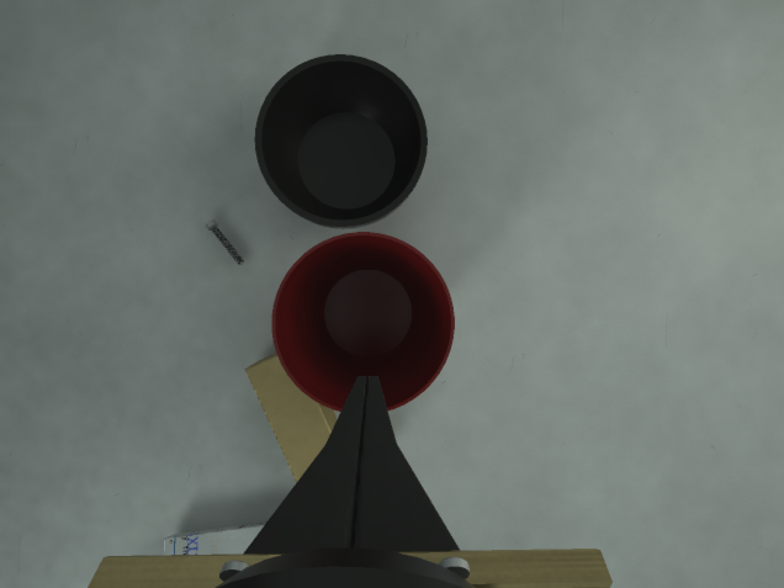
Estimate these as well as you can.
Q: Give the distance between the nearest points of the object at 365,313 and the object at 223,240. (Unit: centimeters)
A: 4.6 cm
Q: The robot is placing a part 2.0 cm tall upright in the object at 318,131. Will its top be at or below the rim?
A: yes
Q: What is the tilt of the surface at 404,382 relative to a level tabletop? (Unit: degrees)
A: 87 deg
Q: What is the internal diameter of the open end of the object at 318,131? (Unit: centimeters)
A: 7.5 cm
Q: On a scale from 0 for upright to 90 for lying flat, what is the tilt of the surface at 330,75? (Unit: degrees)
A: 8 deg
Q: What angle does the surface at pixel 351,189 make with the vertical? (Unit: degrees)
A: 90 deg
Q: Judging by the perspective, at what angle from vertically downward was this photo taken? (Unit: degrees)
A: 2 deg
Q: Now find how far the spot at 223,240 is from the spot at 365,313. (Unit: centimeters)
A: 8.5 cm
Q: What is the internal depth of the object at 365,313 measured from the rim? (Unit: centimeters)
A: 7.2 cm
